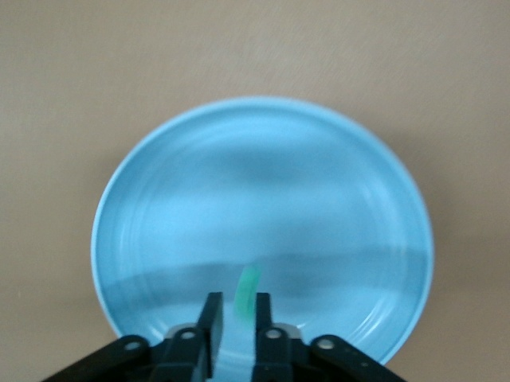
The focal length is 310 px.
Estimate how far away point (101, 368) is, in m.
0.097
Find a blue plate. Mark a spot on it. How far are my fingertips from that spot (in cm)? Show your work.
Where the fingertips would meet: at (238, 311), depth ≈ 16.4 cm
Blue plate: at (276, 185), depth ≈ 18.5 cm
Ahead = object depth - fingertip depth = 18.5 - 16.4 = 2.1 cm
Right of the fingertips ≈ 2.2 cm
Down from the fingertips ≈ -6.8 cm
Straight-line distance = √(ahead² + right² + down²) = √(2.1² + 2.2² + (-6.8)²) = 7.4 cm
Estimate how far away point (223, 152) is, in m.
0.179
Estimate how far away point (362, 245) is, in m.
0.187
